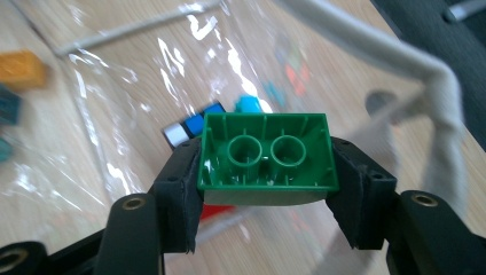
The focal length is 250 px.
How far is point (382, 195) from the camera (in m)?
0.07
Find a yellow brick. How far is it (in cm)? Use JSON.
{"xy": [22, 71], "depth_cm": 23.8}
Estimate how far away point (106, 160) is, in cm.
24.7
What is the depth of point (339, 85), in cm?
30.7
